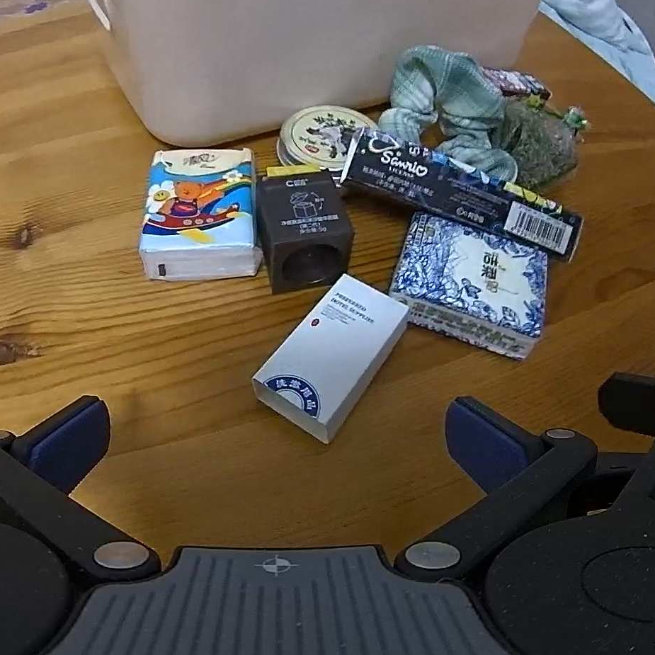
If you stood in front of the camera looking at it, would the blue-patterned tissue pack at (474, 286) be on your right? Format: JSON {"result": "no"}
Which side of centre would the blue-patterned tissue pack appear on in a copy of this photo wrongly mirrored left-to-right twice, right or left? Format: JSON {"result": "right"}
